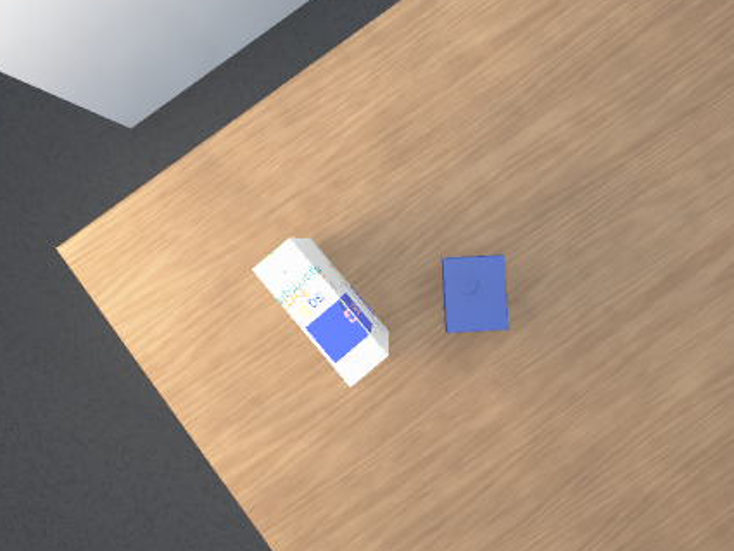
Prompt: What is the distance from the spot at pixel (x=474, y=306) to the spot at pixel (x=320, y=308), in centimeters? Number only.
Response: 18.4

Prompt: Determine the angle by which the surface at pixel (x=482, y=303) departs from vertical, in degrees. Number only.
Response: 89

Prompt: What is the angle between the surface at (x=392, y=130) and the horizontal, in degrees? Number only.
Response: 0

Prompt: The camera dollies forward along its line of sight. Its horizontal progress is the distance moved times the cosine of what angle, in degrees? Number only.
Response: 87

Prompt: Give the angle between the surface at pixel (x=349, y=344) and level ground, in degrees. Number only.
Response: 0

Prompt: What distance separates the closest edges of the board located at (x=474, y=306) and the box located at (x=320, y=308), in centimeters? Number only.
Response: 5.0

